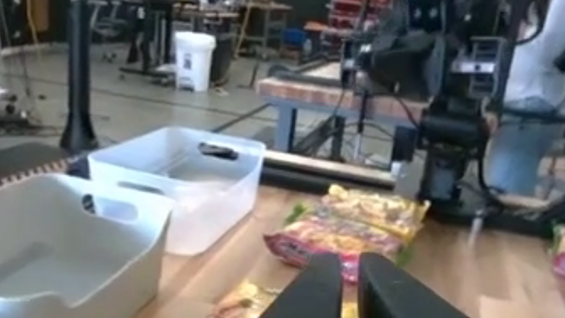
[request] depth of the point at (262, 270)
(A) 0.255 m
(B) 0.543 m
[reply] B
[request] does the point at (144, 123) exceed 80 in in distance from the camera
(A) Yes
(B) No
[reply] A
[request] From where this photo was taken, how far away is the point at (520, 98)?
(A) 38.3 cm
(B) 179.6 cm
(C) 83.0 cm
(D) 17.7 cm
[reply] B
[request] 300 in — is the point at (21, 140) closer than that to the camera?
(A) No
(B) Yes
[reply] B
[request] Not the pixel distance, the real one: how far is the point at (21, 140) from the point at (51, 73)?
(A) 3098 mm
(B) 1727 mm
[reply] B
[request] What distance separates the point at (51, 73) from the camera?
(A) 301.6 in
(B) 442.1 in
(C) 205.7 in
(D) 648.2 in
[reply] C
